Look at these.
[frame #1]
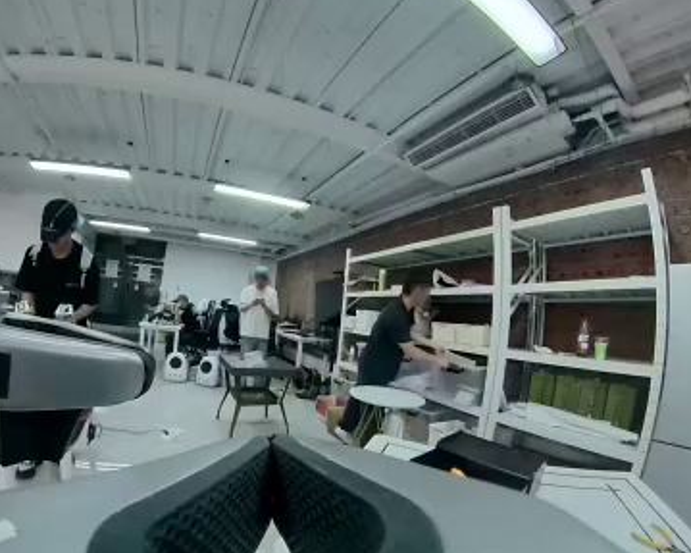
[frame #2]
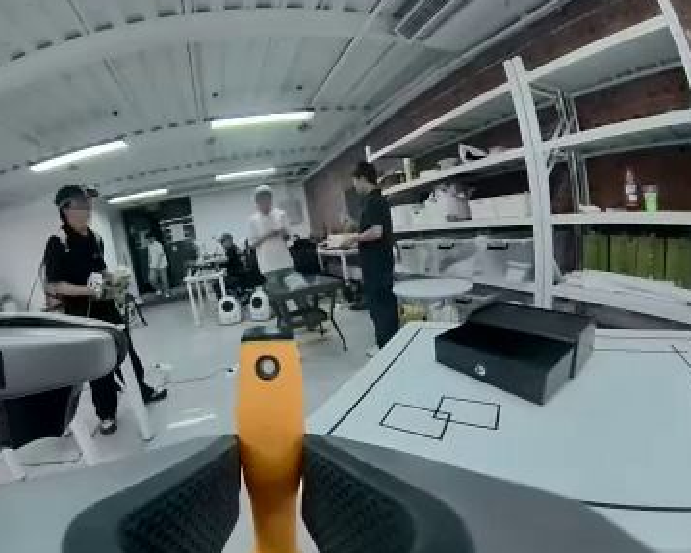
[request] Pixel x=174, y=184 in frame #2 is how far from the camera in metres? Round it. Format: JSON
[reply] {"value_m": 4.9}
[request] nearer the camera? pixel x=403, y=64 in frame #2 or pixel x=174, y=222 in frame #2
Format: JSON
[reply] {"value": "pixel x=403, y=64 in frame #2"}
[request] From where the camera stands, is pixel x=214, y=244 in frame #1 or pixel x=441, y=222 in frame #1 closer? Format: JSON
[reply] {"value": "pixel x=441, y=222 in frame #1"}
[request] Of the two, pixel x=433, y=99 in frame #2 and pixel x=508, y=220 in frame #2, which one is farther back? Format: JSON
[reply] {"value": "pixel x=433, y=99 in frame #2"}
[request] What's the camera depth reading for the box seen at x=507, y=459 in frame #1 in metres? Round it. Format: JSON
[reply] {"value_m": 0.6}
